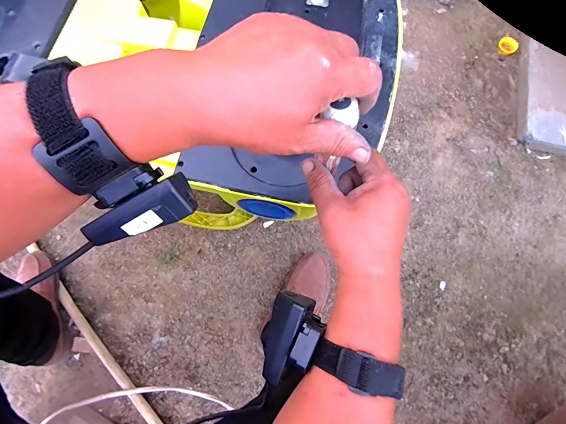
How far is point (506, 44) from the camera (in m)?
0.967
